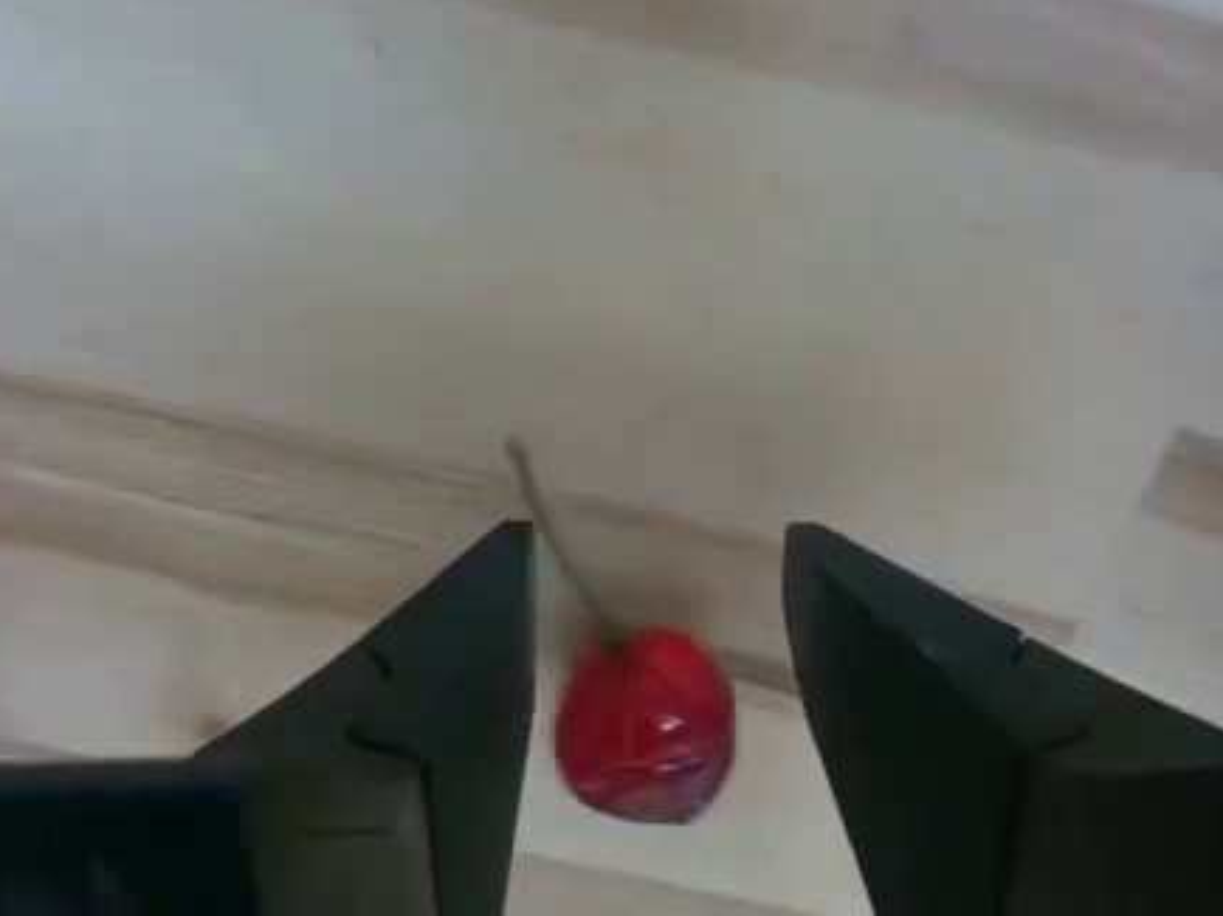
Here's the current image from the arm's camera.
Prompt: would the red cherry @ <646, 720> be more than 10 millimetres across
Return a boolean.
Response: true

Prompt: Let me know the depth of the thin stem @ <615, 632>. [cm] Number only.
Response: 12.5

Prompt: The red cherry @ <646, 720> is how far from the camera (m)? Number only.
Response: 0.110

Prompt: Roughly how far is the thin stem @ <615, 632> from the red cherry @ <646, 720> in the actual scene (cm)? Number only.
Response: 1.7

